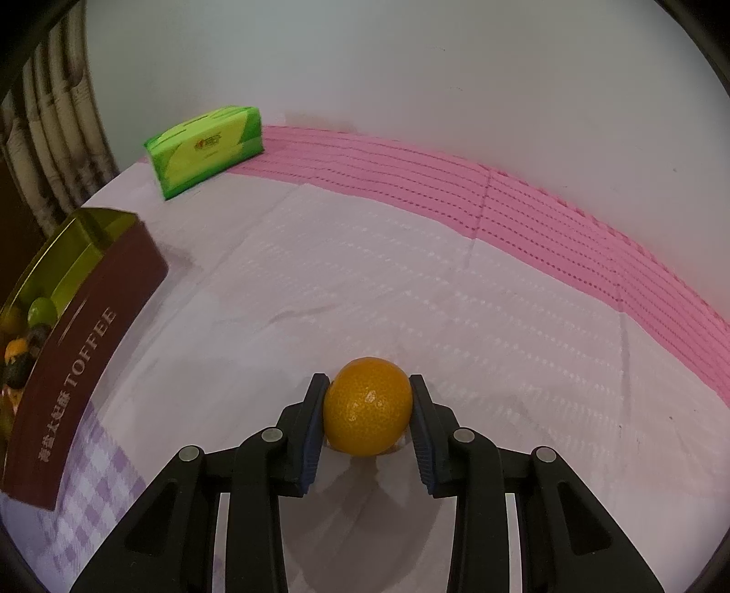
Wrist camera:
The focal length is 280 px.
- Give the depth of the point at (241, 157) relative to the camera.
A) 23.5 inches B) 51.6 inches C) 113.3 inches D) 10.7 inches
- D
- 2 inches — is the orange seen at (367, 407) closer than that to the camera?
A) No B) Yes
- A
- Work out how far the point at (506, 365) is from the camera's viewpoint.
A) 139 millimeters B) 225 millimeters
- A
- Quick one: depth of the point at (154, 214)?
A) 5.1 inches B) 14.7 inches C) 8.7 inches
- C
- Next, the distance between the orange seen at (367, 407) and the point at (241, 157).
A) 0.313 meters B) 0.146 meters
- A
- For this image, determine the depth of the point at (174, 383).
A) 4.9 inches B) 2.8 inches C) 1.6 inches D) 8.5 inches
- A
